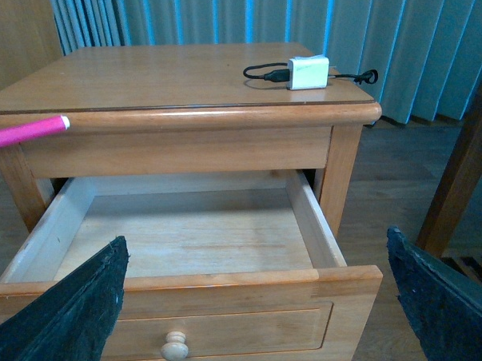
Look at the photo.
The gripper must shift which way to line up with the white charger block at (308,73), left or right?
Right, judging by the image.
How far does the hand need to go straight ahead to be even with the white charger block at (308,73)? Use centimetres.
33.7 cm more.
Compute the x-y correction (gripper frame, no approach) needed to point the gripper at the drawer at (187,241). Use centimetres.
Go 6.5 cm to the left and 24.4 cm down.
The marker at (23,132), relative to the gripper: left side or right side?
Left, as far as I can tell.
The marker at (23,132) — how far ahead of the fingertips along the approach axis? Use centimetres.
About 17.9 cm, forward only.
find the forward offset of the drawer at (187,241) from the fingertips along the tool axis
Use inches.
Roughly 10.7 in.
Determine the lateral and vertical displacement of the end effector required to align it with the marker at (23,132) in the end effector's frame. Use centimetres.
In the gripper frame, pointing the fingers straight at the marker at (23,132) calls for a shift of 18.5 cm to the left and 3.7 cm down.
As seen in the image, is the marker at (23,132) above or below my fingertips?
The marker at (23,132) appears above the fingertips in the image.
